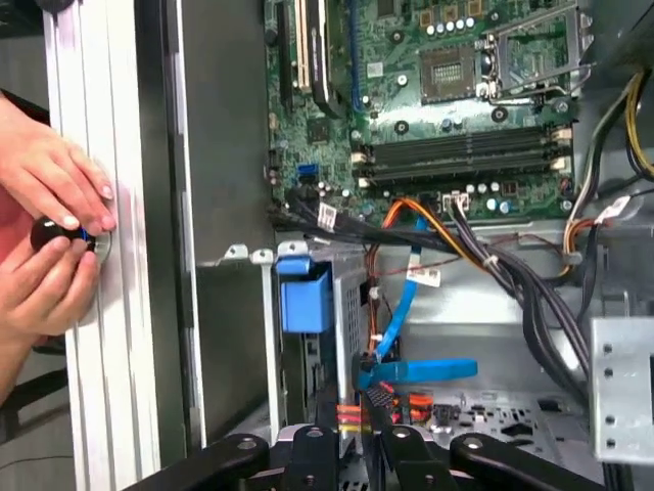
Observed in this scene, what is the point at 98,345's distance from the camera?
0.469 meters

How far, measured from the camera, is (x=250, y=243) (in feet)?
1.062

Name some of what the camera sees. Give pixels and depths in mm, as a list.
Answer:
- worktop (112,102): 455 mm

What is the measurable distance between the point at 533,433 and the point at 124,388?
41.8 cm

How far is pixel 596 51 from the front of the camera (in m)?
0.263

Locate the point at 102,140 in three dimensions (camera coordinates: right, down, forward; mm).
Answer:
(-254, -125, 461)

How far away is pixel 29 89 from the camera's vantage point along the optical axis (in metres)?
1.547

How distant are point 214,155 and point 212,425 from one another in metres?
0.171

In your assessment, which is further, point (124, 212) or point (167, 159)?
point (124, 212)

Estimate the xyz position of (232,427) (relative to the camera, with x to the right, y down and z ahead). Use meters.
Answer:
(-0.063, 0.122, 0.278)

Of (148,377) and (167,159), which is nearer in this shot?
(167,159)

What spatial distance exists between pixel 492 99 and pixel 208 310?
0.260 metres

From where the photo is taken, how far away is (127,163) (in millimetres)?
451

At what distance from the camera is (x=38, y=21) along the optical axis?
4.976 feet

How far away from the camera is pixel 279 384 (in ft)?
0.751

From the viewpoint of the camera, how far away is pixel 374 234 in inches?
11.07

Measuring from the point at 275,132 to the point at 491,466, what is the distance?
1.073ft
